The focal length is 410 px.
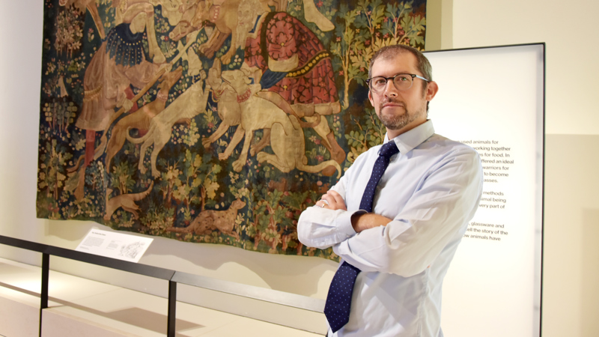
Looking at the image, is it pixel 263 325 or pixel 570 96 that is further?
pixel 263 325

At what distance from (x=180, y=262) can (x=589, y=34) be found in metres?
3.11

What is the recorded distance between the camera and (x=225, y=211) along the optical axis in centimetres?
311

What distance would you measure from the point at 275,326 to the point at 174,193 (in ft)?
4.32

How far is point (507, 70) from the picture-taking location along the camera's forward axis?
1.89 metres

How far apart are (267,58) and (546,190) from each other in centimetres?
191

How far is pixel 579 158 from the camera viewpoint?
6.86 ft

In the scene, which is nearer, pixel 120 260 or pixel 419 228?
pixel 419 228

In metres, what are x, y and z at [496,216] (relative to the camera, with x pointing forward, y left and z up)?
(1.86, -0.89, -0.21)

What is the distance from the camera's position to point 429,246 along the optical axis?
1168mm

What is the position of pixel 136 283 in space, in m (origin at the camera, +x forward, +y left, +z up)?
(3.69, 1.45, -1.03)

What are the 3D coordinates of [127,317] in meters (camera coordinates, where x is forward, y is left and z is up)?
(2.88, 1.20, -1.04)

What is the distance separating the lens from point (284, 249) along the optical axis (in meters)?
2.79

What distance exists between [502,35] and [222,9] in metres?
1.96

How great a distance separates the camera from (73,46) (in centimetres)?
397

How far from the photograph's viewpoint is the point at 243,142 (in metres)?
3.04

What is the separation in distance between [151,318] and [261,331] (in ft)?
2.63

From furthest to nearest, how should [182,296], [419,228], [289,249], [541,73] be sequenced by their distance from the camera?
[182,296] → [289,249] → [541,73] → [419,228]

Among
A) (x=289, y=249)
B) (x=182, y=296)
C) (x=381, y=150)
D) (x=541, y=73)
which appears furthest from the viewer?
(x=182, y=296)

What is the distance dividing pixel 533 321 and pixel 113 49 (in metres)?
3.73

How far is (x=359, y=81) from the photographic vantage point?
2615mm

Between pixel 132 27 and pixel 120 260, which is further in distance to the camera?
pixel 132 27

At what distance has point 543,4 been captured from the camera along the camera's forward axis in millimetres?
2172
